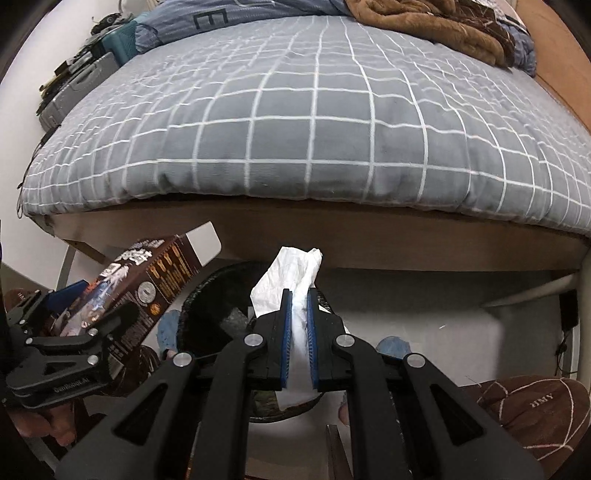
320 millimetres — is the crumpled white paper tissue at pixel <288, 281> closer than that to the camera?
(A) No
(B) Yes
B

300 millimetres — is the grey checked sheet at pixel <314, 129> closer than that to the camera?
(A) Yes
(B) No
A

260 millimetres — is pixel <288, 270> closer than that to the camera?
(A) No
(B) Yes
B

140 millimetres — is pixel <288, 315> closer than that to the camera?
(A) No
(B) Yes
B

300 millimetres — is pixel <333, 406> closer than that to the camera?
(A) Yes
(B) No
B

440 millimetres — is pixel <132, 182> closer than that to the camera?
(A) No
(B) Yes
B

